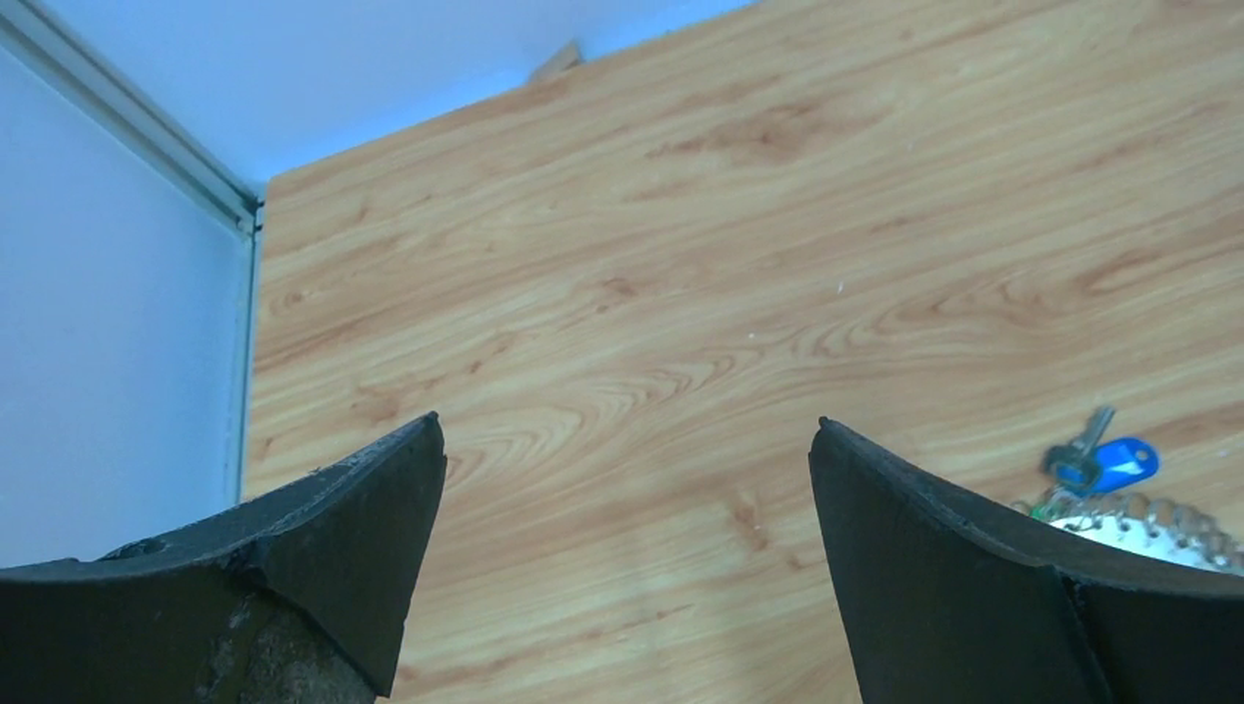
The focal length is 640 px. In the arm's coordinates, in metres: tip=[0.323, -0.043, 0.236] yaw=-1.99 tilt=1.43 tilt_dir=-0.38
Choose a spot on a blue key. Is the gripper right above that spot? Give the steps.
Blue key: pixel (1103, 462)
Going straight down, the gripper lands at: (726, 596)
Offset right in the picture ≈ 0.197 m
Offset up in the picture ≈ 0.056 m
Picture right, in the arm's axes = (cos(yaw), sin(yaw)) = (cos(-1.99), sin(-1.99)) = (-0.407, -0.913)
Picture up, in the arm's axes = (-sin(yaw), cos(yaw)) = (0.913, -0.407)
Move = offset right × picture right + offset up × picture up = 0.197 × (-0.407, -0.913) + 0.056 × (0.913, -0.407) = (-0.029, -0.203) m
Goal = tip + move = (0.323, -0.043) + (-0.029, -0.203) = (0.294, -0.246) m
Length of the move = √((-0.029)² + (-0.203)²) = 0.205 m
Lined up (within 0.02 m)? 0.205 ≥ 0.02, so no
